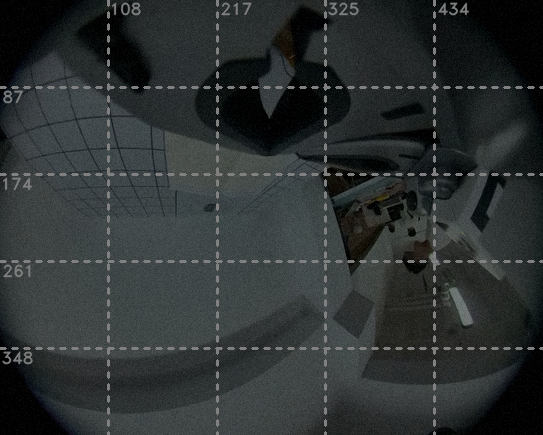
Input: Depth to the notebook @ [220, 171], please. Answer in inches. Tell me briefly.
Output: The camera is separated from the notebook @ [220, 171] by 10.9 inches.
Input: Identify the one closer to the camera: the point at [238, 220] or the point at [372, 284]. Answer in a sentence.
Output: Weighing the point at [238, 220] against the point at [372, 284] for camera distance, the nearer is the point at [238, 220].
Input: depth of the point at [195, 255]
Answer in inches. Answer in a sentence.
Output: From the viewpoint of this photo, the point at [195, 255] is 19.5 inches away.
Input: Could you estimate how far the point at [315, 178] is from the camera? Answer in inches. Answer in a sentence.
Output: The point at [315, 178] appears at a camera distance of 37.0 inches.
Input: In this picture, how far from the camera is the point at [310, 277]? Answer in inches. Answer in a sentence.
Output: In this image, the depth of the point at [310, 277] is roughly 28.8 inches.
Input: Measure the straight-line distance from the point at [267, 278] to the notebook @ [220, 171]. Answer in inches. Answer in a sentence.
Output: From the point at [267, 278] to the notebook @ [220, 171] it is 23.6 inches.
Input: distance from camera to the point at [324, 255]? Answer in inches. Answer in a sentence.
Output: The photo places the point at [324, 255] at a depth of 28.5 inches.
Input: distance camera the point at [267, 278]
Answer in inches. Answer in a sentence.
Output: The point at [267, 278] lies at roughly 26.4 inches from the camera.
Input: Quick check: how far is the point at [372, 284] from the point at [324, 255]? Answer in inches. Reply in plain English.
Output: Straight-line distance, the point at [372, 284] to the point at [324, 255]: 60.7 inches.
